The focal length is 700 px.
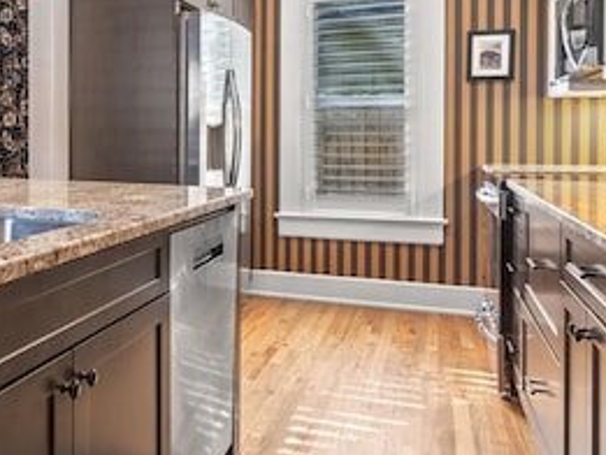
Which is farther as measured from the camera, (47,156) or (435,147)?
(435,147)

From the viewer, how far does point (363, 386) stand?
3.45 metres

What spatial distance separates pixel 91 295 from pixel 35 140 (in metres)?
2.75

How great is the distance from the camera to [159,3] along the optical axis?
3.58 metres

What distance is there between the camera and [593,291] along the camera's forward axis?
5.85 feet

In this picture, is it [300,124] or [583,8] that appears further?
[300,124]

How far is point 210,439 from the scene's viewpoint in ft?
7.31

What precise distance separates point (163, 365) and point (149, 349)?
0.10 m

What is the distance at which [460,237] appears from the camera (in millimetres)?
4915

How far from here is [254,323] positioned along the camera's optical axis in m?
4.39

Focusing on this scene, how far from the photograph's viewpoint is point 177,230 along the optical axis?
6.00 ft

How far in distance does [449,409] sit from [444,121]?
2.18 m

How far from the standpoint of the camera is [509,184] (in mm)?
3019

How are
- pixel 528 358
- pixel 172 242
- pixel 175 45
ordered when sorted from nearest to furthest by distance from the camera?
pixel 172 242, pixel 528 358, pixel 175 45

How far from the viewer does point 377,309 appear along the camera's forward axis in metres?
4.93

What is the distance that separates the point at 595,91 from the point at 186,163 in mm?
2159

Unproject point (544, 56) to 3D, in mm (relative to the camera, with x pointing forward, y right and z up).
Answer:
(4687, 1427, 1070)

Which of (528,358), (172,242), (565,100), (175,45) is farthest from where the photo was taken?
(565,100)

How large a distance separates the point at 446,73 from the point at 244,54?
1.32m

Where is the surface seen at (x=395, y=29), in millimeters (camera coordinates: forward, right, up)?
(4840, 595, 1334)

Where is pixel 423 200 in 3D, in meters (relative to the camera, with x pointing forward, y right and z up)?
(4.93, 0.74, 0.20)

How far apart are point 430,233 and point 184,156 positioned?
1904 millimetres
